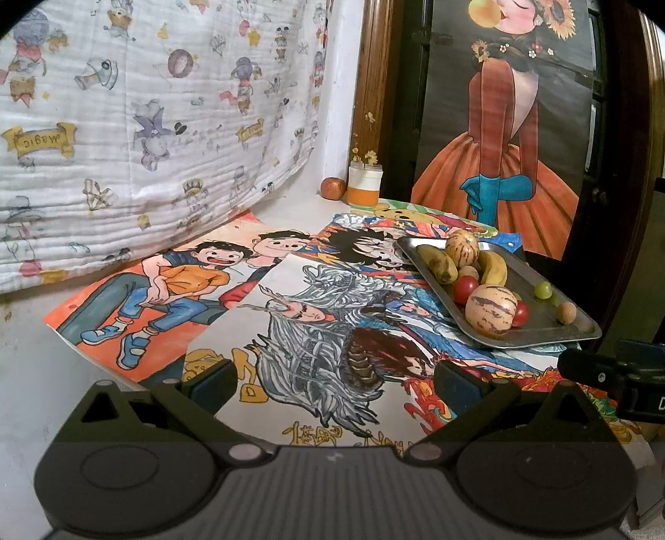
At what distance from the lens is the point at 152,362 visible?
18.1 cm

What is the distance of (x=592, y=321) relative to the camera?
272 millimetres

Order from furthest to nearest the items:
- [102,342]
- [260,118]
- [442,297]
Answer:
[260,118] > [442,297] > [102,342]

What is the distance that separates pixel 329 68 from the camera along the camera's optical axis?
66.0 cm

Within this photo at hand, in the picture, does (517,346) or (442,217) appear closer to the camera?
(517,346)

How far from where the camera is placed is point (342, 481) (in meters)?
0.050

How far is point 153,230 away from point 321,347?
0.724ft

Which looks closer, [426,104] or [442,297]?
[442,297]

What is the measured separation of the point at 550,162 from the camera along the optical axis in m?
0.770

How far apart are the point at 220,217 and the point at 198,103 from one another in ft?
0.548

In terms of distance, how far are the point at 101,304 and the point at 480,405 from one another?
0.970 ft

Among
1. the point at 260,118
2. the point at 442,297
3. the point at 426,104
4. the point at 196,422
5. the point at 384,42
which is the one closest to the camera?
the point at 196,422

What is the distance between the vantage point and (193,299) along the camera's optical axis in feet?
0.869

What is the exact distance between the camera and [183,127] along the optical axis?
0.900 feet

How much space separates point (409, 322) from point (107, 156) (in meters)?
0.313

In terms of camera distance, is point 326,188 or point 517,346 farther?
point 326,188

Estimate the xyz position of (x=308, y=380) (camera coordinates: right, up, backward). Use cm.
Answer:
(-1.7, -5.8, -18.5)

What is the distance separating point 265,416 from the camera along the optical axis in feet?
0.504

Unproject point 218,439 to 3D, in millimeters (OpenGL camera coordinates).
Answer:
(-27, -35, -61)

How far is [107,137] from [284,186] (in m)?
0.448

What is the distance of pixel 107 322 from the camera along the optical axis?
20.5 centimetres

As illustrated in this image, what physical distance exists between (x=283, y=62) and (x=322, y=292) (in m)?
0.390

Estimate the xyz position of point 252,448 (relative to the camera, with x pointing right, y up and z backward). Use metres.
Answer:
(-0.018, -0.035, -0.059)
